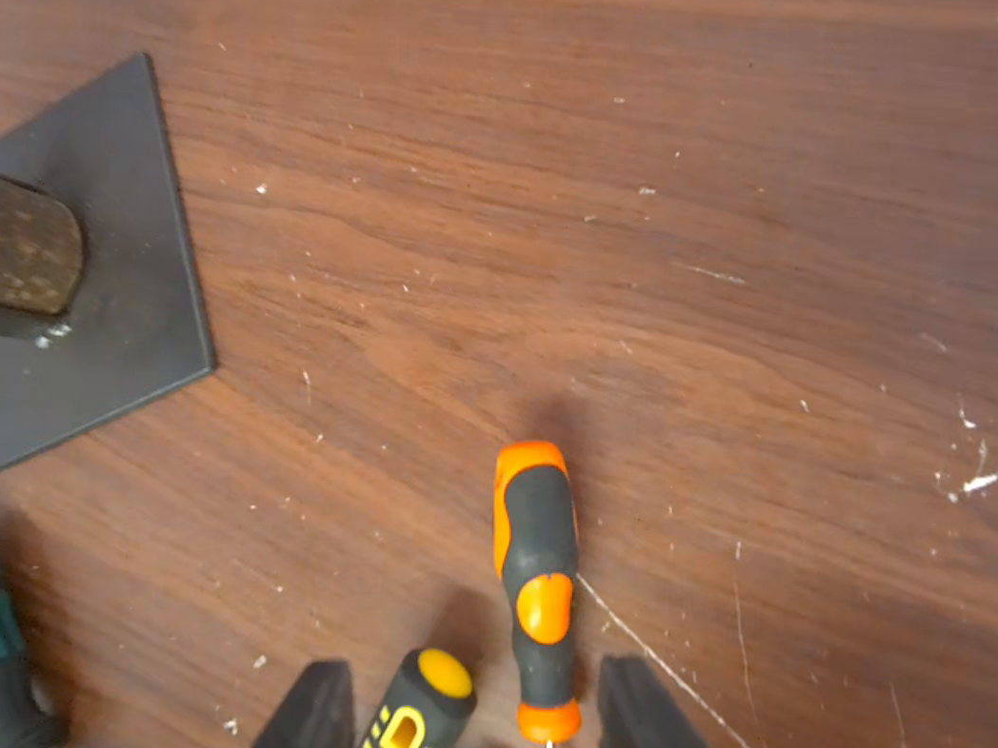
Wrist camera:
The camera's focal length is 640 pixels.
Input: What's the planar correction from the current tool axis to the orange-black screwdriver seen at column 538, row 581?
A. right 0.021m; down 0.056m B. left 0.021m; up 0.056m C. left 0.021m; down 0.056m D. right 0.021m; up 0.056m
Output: A
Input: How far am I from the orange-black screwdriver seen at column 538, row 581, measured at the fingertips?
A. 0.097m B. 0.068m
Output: A
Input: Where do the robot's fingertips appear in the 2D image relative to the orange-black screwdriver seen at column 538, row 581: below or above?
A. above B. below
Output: B
